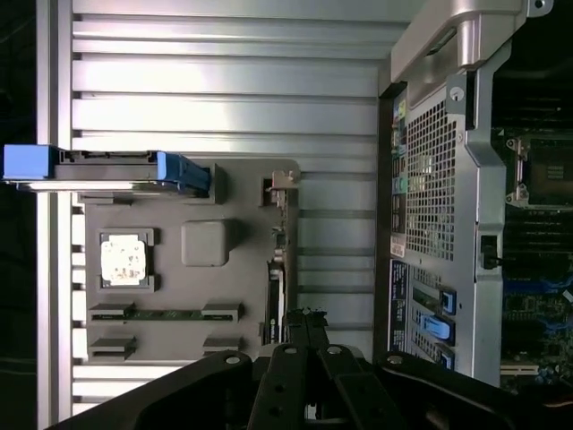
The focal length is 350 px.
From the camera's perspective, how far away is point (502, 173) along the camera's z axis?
200mm

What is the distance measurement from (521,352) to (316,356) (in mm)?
345

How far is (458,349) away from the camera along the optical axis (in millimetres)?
219

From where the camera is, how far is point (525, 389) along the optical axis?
35.3 cm

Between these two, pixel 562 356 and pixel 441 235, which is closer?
pixel 441 235

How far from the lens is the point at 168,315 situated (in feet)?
1.128

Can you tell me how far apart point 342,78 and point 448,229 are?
20.5 centimetres

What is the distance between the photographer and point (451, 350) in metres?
0.229

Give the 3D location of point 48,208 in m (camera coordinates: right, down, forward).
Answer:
(-0.244, -0.012, 0.360)

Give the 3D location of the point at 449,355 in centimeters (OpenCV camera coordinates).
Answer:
(10.7, 8.9, 22.8)

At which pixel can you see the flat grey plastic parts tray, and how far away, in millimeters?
(179, 288), 361 millimeters

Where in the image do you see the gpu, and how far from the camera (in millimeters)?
[275, 279], 291 millimeters

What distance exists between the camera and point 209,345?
34.7cm

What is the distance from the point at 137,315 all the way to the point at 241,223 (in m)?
0.136

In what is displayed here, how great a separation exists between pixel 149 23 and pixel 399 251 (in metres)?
0.338

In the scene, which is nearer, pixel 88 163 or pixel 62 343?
pixel 88 163

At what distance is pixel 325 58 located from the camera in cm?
36.2

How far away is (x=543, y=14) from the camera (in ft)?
0.667

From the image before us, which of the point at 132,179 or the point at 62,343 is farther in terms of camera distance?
the point at 62,343
